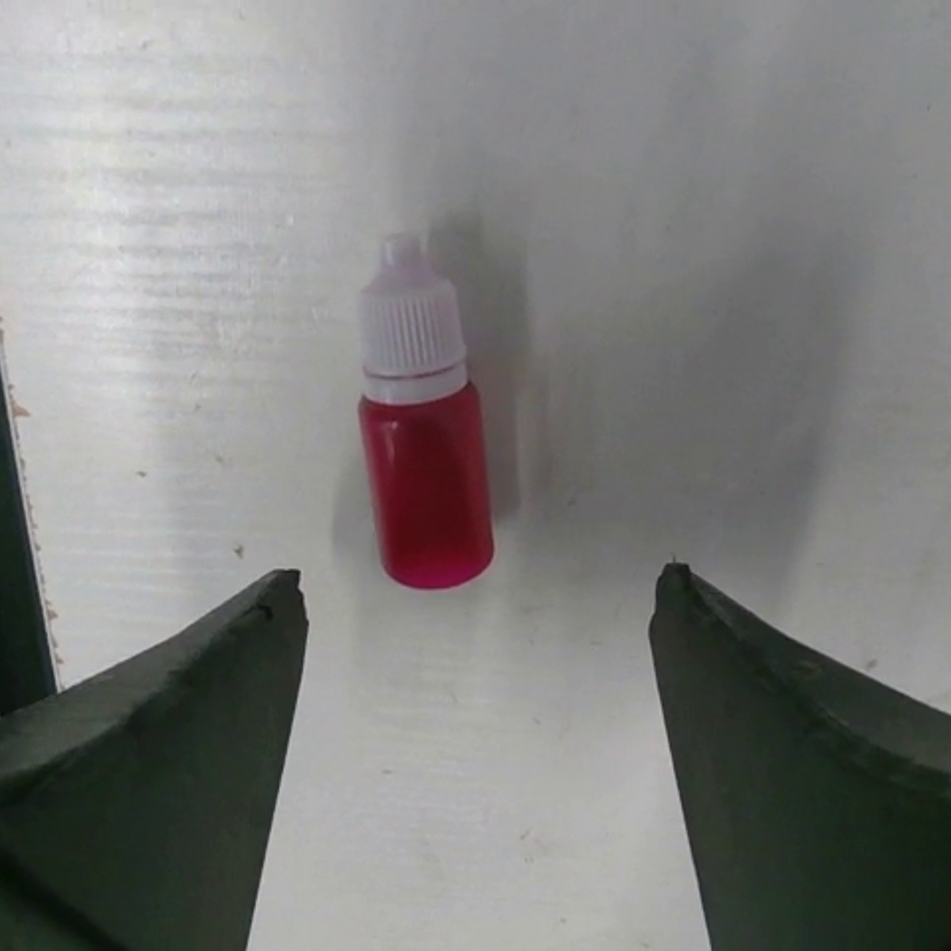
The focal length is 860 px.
Q: What's the lateral misalignment of the small red dropper bottle relative to the jaws? Give it in cm.
A: 0.8 left
Q: Looking at this photo, what's the depth of the small red dropper bottle? Give it in cm.
A: 13.5
